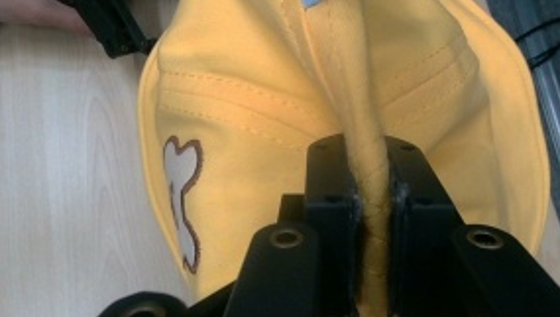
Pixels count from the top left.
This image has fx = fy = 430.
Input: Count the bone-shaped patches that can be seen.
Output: There is one bone-shaped patch.
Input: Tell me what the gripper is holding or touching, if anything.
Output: The gripper is pinching a fold of yellow fabric between its jaws.
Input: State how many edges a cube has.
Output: A cube has twelve edges.
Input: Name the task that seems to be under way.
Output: Picking up or handling fabric
Input: For this image, determine the depth of the yellow cloth @ column 372, row 213. Measure in millimetres.
Output: 89 millimetres
